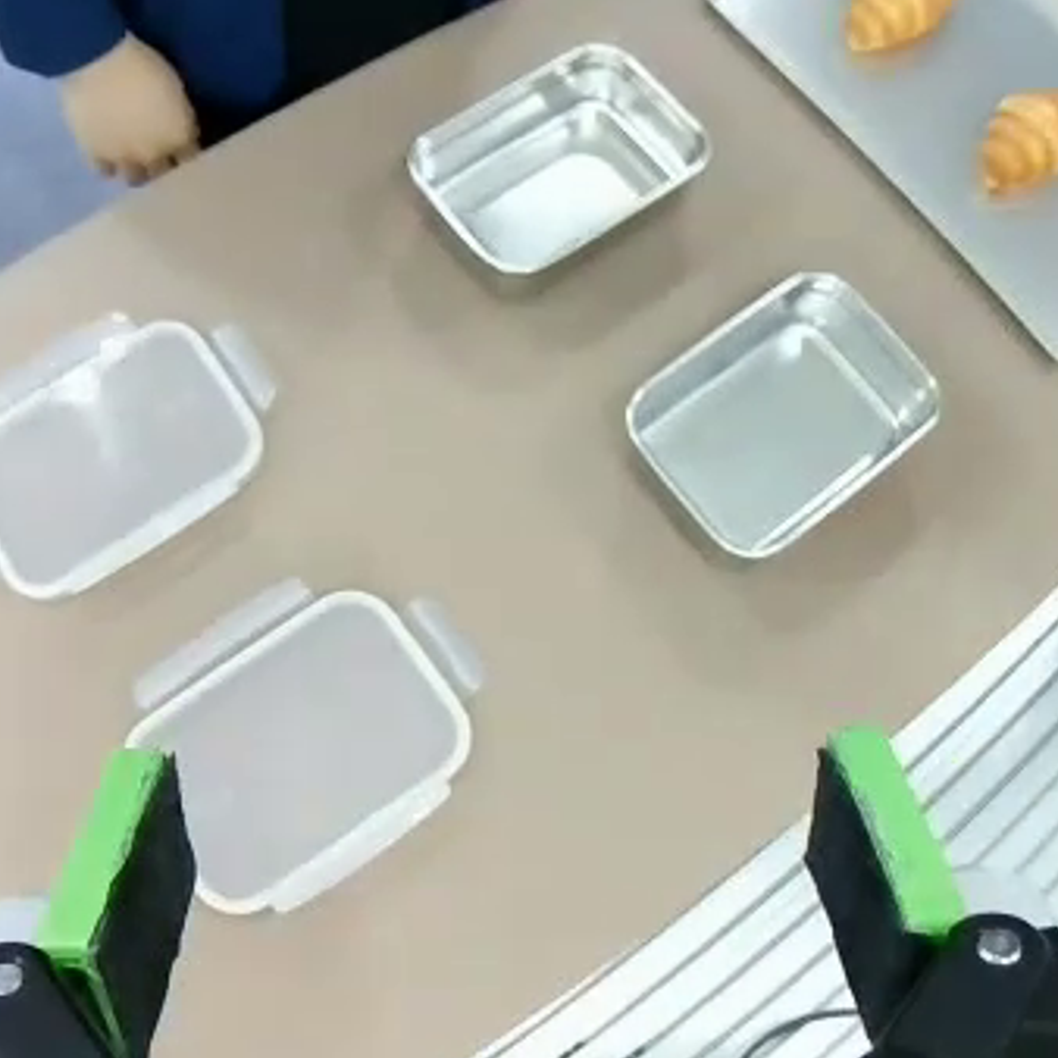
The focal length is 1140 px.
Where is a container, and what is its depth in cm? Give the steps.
Position in the image: (558, 158)
Edges: (449, 226), (668, 93)
Apparent size = √((668 − 449)² + (226 − 93)²) = 256 px
Actual size ≈ 18.0 cm
Depth = focal length × actual size / apparent size = 1140 × 18.0 / 256 = 80.2 cm
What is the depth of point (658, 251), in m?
0.771
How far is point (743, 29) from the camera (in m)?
0.838
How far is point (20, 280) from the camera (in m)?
0.741
